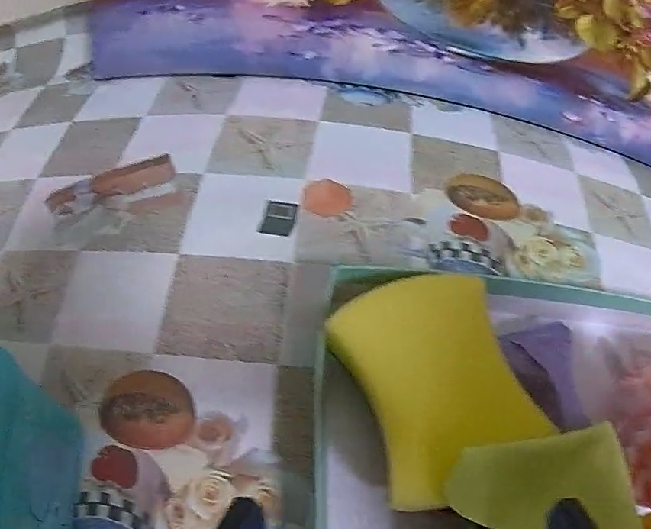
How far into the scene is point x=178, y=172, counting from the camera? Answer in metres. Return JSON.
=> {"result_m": 0.299}
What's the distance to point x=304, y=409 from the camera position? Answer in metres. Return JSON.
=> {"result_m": 0.217}
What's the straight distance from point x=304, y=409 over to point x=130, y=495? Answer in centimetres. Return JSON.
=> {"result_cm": 9.6}
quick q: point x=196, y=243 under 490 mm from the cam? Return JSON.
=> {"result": true}
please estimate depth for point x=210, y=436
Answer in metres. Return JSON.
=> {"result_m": 0.208}
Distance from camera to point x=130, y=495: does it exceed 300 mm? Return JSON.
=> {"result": false}
